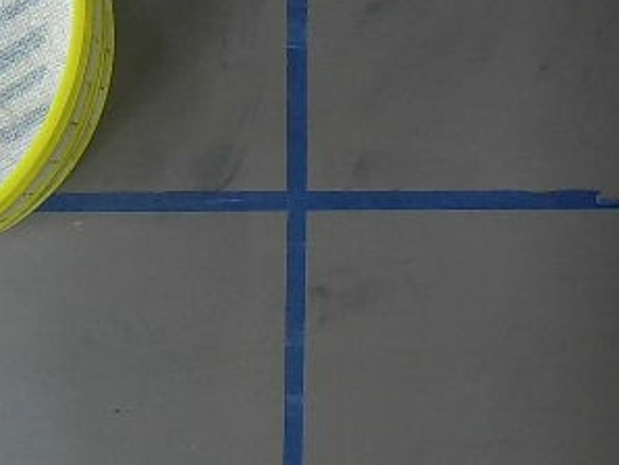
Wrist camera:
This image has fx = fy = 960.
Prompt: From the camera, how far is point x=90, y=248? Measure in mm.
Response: approx. 479 millimeters

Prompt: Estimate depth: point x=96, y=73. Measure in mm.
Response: approx. 392 millimeters

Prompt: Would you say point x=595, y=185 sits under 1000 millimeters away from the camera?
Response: yep

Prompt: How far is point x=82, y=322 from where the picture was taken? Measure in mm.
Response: approx. 482 millimeters

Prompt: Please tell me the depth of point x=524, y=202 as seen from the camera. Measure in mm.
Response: approx. 502 millimeters

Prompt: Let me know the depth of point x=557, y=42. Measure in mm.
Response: approx. 496 millimeters

